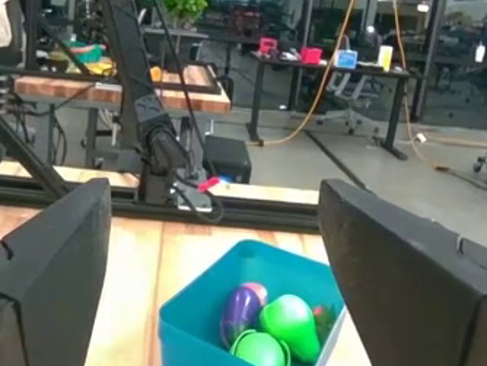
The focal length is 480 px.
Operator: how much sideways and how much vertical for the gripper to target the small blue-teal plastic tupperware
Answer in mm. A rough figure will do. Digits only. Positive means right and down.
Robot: [70, 274]
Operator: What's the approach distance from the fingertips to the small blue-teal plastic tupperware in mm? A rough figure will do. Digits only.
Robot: 328
